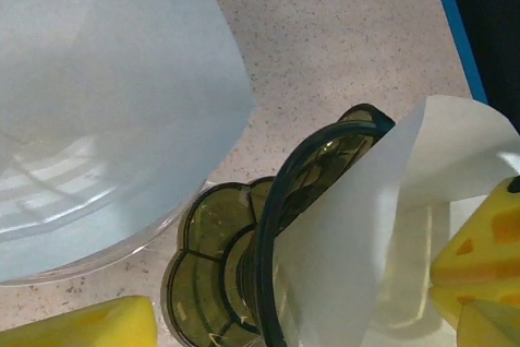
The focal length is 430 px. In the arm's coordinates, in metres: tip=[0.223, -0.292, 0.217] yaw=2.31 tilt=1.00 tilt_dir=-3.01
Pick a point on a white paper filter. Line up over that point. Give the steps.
White paper filter: pixel (351, 337)
Going straight down, the gripper lands at: (252, 316)
Gap right in the image ≈ 0.014 m
Gap up in the image ≈ -0.004 m
Image right, in the arm's axes = (cos(yaw), sin(yaw)) = (cos(2.31), sin(2.31)) = (-0.674, 0.739)
Image up, in the arm's axes = (-sin(yaw), cos(yaw)) = (-0.739, -0.674)
Move = gap right × image right + gap up × image up = 0.014 × (-0.674, 0.739) + (-0.004) × (-0.739, -0.674) = (-0.006, 0.013) m
Goal = tip + move = (0.223, -0.292) + (-0.006, 0.013) = (0.217, -0.279) m
Distance to move = √((-0.006)² + 0.013²) = 0.014 m
Lined up to begin with (within 0.02 m)? 0.014 < 0.02, so yes
